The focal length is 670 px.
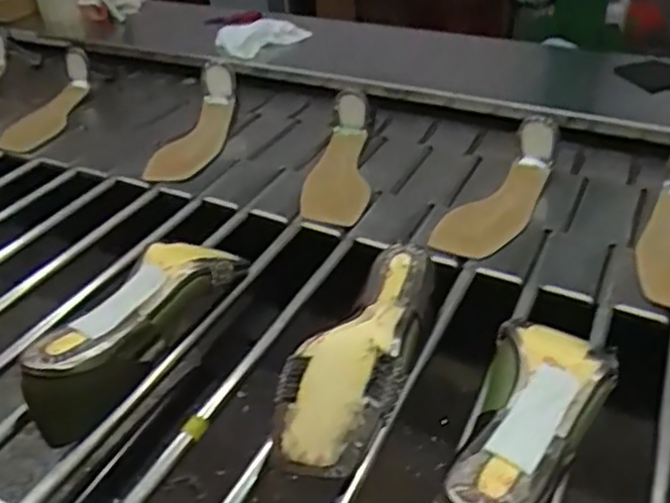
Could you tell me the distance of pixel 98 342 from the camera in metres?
0.50

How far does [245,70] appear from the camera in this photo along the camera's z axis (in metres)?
0.98

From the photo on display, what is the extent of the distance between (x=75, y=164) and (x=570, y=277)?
0.59 metres

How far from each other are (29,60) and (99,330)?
0.71m

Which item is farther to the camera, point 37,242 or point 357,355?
point 37,242

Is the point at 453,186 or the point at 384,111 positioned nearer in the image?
the point at 453,186

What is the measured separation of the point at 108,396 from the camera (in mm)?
533

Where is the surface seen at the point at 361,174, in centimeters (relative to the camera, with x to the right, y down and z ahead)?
(3.1, -9.0, 78.6)

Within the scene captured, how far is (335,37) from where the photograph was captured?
3.545ft

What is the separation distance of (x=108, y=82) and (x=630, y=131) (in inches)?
29.60

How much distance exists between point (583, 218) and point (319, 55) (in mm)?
552

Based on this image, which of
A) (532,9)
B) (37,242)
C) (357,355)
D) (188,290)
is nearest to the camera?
(357,355)

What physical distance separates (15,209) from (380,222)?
41.7cm

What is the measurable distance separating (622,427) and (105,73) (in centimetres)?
84.8

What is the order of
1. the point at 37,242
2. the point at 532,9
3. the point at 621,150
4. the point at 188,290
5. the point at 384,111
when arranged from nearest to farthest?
the point at 188,290 → the point at 37,242 → the point at 621,150 → the point at 384,111 → the point at 532,9

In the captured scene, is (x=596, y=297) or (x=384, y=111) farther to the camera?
(x=384, y=111)

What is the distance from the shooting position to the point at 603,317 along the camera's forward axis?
23.42 inches

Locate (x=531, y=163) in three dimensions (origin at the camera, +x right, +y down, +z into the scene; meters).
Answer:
(0.223, -0.100, 0.762)

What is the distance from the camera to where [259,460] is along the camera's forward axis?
0.48 metres

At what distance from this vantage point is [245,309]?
2.723 ft

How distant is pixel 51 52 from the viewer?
1073 mm

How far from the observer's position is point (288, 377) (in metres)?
0.49

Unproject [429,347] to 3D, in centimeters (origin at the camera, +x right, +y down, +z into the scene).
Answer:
(8.1, 8.2, 57.5)
